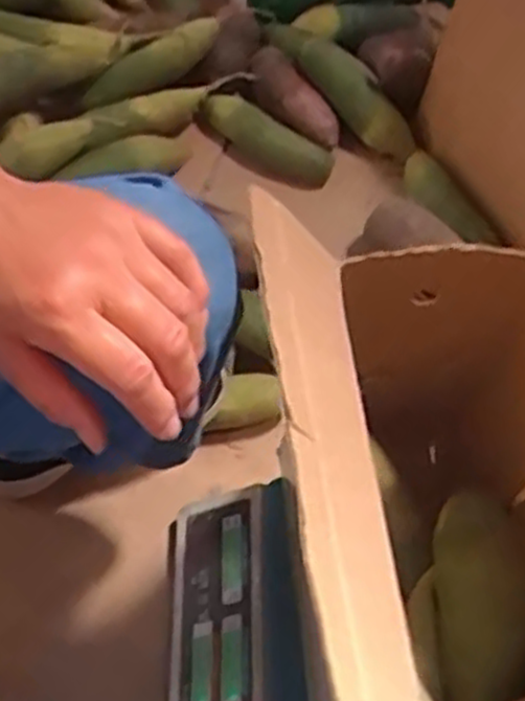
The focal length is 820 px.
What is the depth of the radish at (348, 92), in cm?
104.3
